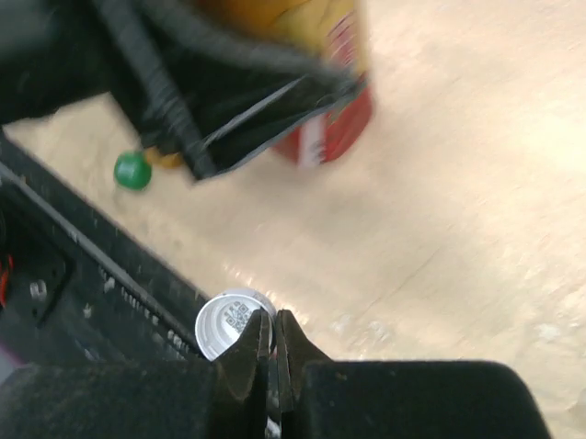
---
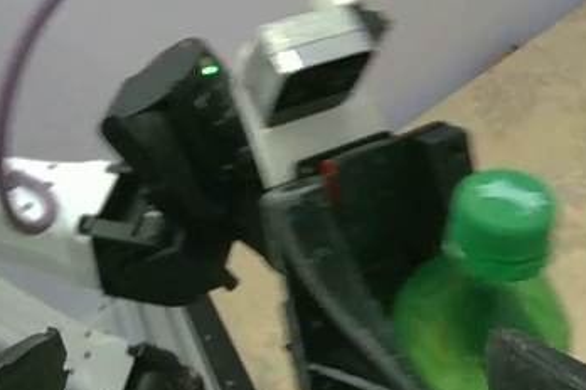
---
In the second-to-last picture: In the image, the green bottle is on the left.
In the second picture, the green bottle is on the right.
